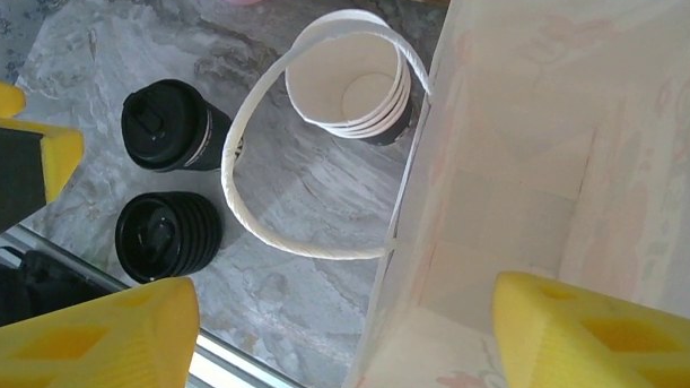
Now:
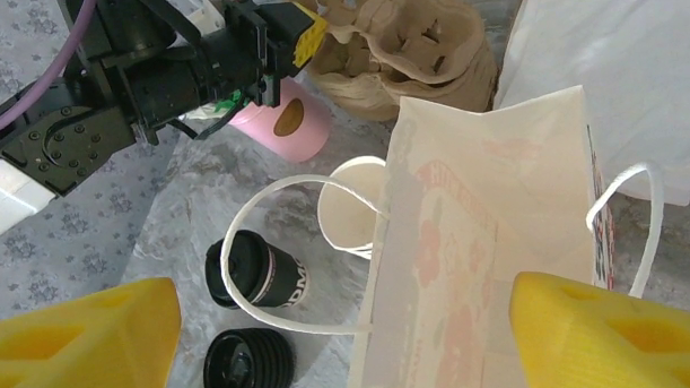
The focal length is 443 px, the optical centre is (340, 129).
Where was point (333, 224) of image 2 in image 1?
[299, 89]
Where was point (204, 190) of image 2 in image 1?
[114, 22]
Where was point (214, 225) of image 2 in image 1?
[126, 66]
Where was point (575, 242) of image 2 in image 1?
[553, 142]
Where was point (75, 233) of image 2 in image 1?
out of view
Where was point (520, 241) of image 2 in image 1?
[494, 133]
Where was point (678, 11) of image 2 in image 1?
out of view
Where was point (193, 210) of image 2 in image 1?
[98, 45]
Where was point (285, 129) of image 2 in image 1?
out of view
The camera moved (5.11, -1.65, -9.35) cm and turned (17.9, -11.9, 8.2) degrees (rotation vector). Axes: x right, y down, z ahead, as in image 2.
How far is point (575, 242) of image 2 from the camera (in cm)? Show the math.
Match in image 1: (553, 142)
Lens distortion: small
Corrected for the turn = (553, 142) rotated by (-17.9, 11.9, -8.2) degrees = (708, 254)
Parallax in x = 708 - 575 = 133 px
Pixels from centre = 708 - 340 = 368 px
Depth = (focal length * move right - pixels from centre * move ahead) / parallax = (443 * 5.11 - 368 * (-9.35)) / 133 = (2263.73 - (-3440.8)) / 133 = 5704.53 / 133 = 42.9 cm
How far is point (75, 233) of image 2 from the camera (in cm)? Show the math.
Match in image 1: out of view, so can't triangulate
Estimated depth ~ 77.3 cm
